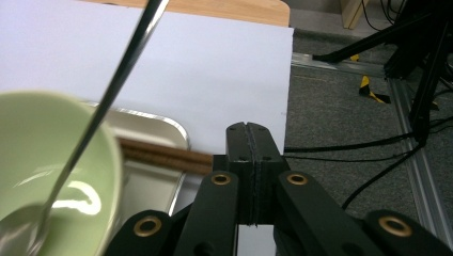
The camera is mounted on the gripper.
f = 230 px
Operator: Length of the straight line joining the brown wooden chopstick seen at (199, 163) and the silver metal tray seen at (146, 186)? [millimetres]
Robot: 42 mm
